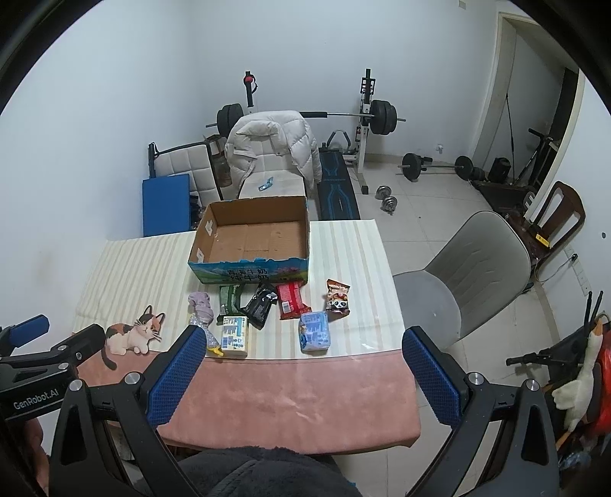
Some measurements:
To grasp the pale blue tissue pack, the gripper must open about eight centimetres.
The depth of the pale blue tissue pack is fifty-six centimetres.
